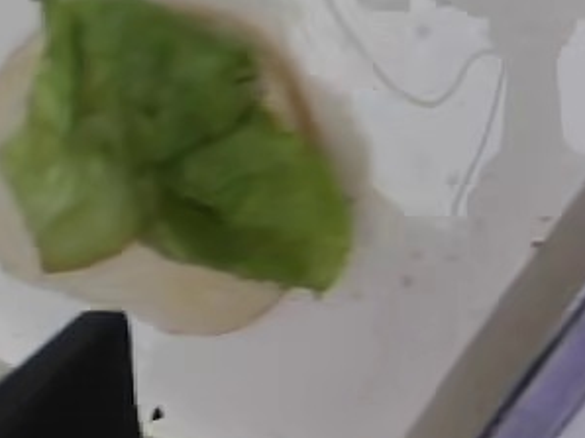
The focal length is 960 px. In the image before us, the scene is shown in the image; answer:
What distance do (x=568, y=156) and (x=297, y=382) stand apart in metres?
0.10

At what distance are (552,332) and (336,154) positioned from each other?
0.224ft

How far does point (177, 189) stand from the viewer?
0.746ft

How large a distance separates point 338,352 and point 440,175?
6.1cm

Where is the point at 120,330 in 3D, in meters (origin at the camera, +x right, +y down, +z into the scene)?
(-0.020, 0.013, 0.117)

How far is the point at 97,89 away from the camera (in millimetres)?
226

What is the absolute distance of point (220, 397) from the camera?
0.927ft

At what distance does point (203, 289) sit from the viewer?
9.92 inches

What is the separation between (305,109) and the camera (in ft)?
0.78

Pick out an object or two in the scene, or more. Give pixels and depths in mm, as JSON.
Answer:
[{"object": "ruffled bright green lettuce leaf", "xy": [169, 142], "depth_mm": 219}]

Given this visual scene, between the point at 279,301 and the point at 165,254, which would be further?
the point at 279,301

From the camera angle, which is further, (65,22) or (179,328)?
(179,328)

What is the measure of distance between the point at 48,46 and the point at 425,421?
0.462ft

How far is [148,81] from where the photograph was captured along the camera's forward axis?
0.21 m

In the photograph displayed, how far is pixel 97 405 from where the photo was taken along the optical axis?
0.11m

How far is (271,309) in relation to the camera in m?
0.27

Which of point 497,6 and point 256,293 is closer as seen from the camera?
point 497,6

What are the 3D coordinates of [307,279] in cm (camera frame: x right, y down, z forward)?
(0.4, 1.5, 23.4)
